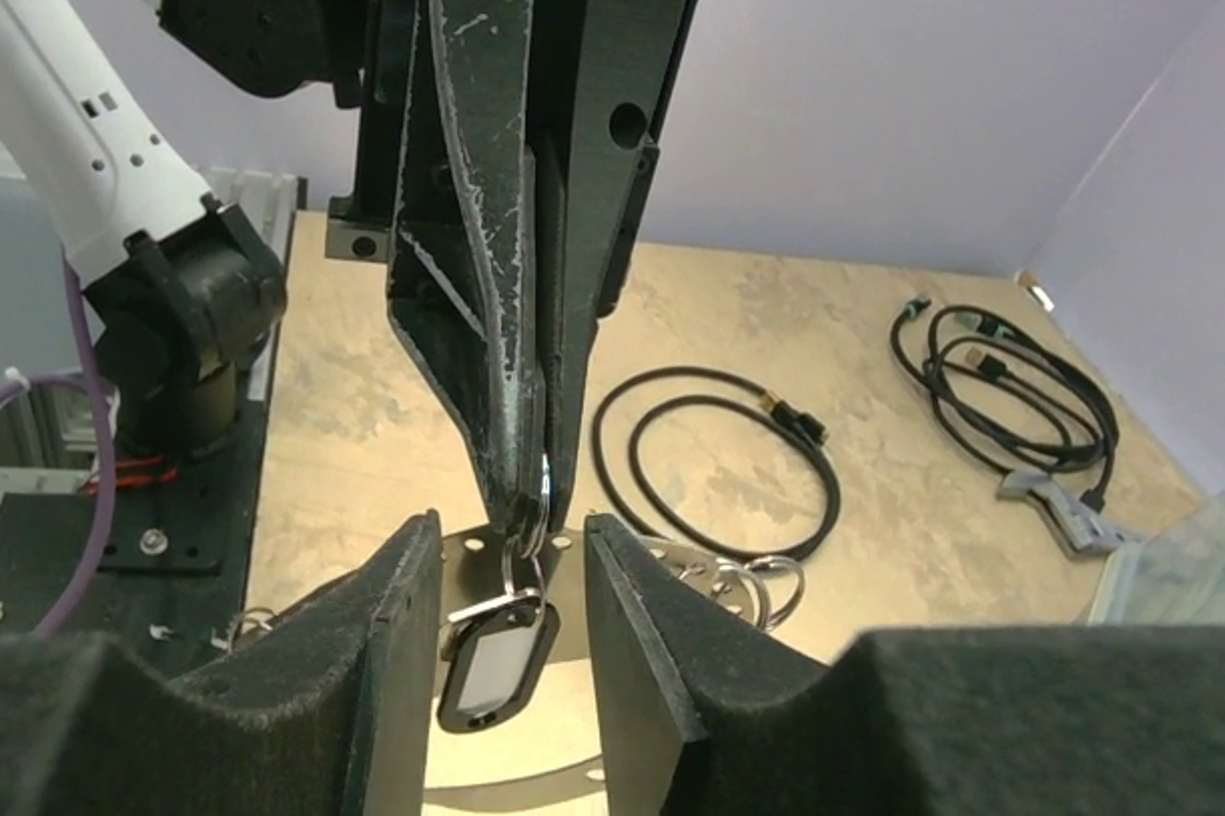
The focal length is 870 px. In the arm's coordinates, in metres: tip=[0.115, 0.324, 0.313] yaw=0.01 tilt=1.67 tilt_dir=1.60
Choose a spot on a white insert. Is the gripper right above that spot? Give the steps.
White insert: pixel (498, 660)
Going straight down, the gripper lands at: (486, 594)
Gap right in the image ~ 0.005 m
Gap up in the image ~ -0.005 m
Image right, in the arm's axes = (cos(yaw), sin(yaw)) = (cos(0.01), sin(0.01)) = (1.000, 0.010)
Image up, in the arm's axes = (-sin(yaw), cos(yaw)) = (-0.010, 1.000)
Move = gap right * image right + gap up * image up = 0.005 * (1.000, 0.010) + (-0.005) * (-0.010, 1.000) = (0.005, -0.005) m
Goal = tip + move = (0.115, 0.324) + (0.005, -0.005) = (0.120, 0.319) m
Length of the move = sqrt(0.005**2 + (-0.005)**2) = 0.007 m
Lined up (within 0.02 m)? 0.007 < 0.02, so yes
